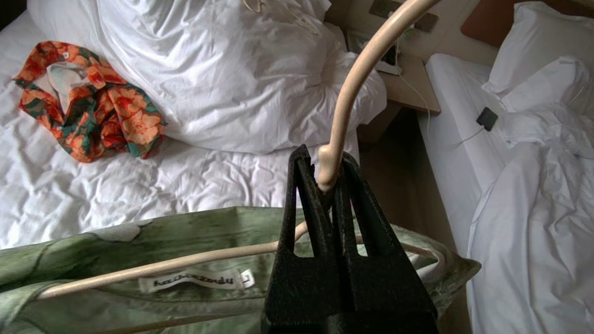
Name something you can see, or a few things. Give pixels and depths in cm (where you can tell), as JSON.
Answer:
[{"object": "hanger", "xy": [358, 78]}, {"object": "nightstand", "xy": [408, 83], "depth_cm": 160.5}, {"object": "shirt", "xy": [128, 248]}]

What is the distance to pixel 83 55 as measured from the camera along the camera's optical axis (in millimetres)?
871

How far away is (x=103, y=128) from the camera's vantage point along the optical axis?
797mm

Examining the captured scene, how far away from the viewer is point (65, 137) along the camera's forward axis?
813 millimetres

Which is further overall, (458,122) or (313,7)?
(458,122)

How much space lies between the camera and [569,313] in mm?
889

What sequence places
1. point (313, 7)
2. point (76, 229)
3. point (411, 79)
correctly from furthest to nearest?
1. point (411, 79)
2. point (313, 7)
3. point (76, 229)

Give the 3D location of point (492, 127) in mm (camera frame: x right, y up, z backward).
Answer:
(865, 173, -1415)

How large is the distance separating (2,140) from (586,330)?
1.597 metres

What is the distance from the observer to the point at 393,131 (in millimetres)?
2077

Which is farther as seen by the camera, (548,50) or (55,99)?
(548,50)

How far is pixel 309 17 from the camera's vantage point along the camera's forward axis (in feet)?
3.717

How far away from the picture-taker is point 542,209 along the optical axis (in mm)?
1068

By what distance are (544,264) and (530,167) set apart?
14.08 inches

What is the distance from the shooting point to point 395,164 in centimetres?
199.0

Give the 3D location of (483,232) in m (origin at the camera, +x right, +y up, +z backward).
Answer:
(0.646, -0.226, -1.104)

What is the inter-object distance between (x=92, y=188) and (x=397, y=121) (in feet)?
5.795

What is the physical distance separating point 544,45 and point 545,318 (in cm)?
123.2
